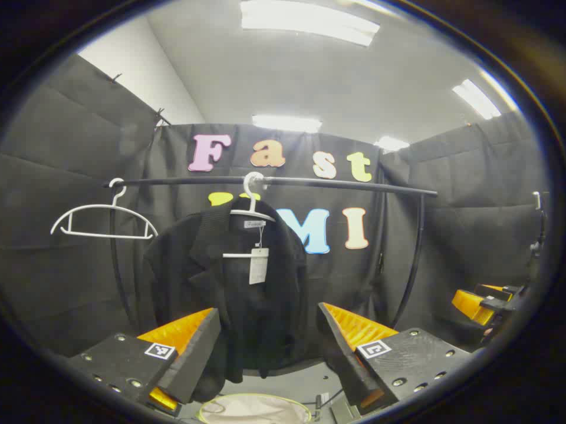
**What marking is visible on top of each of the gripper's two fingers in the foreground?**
A black-and-white square marker

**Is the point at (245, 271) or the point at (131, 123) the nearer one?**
the point at (245, 271)

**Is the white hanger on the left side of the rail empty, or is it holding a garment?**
The white hanger on the left is empty.

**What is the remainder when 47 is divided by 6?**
The remainder is 5.

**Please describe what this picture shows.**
A wide-angle view shows a two-fingered gripper facing a clothing rail with a dark garment and white hangers, in front of black fabric decorated with colourful letters.

